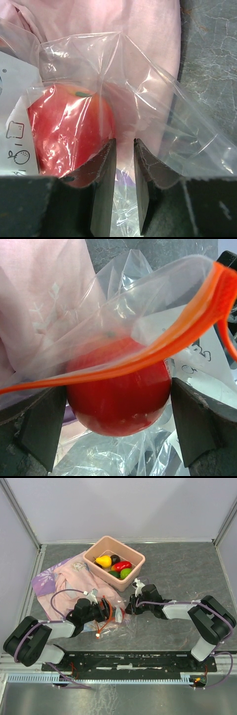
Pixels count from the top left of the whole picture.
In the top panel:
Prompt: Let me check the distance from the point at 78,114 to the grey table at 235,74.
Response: About 4.3 inches.

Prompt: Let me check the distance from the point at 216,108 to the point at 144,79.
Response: About 2.3 inches.

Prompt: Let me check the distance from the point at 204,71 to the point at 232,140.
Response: About 2.0 inches.

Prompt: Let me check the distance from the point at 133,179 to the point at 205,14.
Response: About 5.7 inches.

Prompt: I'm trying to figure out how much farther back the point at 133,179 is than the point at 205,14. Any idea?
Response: About 1.8 inches.

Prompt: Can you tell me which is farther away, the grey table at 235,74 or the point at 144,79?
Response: The point at 144,79.

